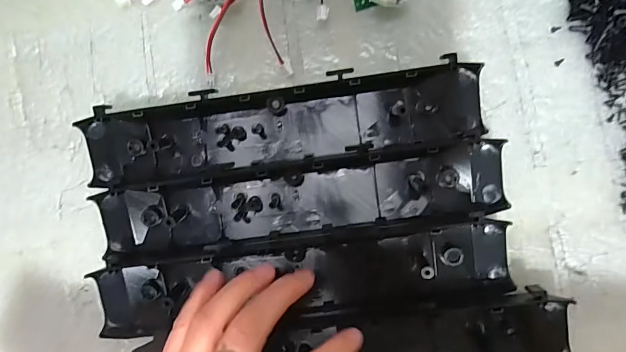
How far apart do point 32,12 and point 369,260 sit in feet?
1.016

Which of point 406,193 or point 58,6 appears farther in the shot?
point 58,6

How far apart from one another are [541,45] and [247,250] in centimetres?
24.6

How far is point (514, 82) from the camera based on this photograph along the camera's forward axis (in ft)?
0.875

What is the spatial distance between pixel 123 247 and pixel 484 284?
0.818 feet

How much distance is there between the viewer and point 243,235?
0.265 metres

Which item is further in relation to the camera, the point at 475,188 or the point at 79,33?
the point at 79,33

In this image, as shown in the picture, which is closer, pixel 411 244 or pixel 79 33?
pixel 411 244

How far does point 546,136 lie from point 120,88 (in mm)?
309

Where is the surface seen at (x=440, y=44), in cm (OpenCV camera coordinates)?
(9.1, -9.3, 27.2)

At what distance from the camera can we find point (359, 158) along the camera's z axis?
0.246 metres

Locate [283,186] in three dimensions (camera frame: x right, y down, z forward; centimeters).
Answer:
(-2.1, 0.7, 27.1)

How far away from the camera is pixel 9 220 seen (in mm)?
288

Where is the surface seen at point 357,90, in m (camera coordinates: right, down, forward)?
(0.029, -0.057, 0.253)

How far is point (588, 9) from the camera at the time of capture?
26.1 cm

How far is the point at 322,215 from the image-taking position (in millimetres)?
267

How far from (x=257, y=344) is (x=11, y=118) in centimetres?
25.7

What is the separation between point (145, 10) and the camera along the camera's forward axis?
287 mm

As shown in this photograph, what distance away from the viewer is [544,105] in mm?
264

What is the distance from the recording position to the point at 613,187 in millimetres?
256

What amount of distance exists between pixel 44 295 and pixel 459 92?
33.0 cm
